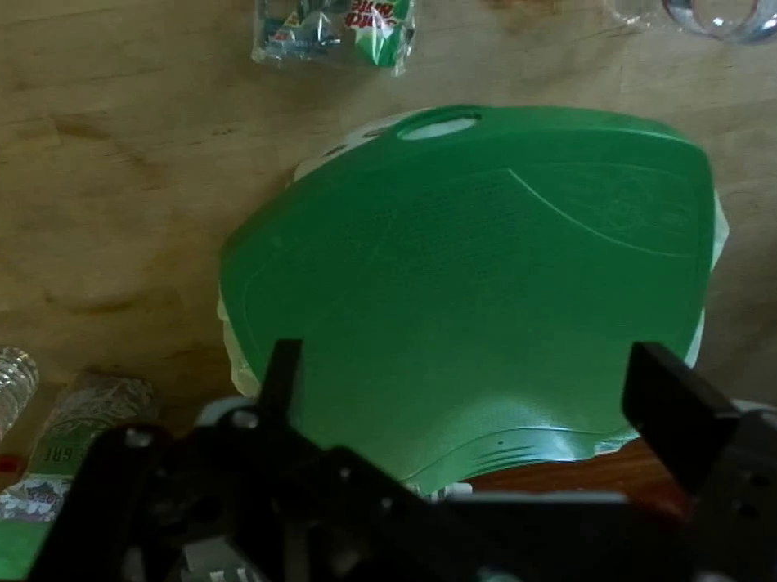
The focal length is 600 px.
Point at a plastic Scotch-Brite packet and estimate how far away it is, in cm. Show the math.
Location: (328, 31)
Opposite edges: (254, 37), (412, 37)
Size in the image = 412 - 254 = 158 px
Actual size ≈ 12.1 cm
Depth = focal length · actual size / size in the image = 600 · 12.1 / 158 = 45.9 cm
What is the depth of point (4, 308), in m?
0.554
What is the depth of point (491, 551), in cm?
7.4
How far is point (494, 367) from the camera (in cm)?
33.8
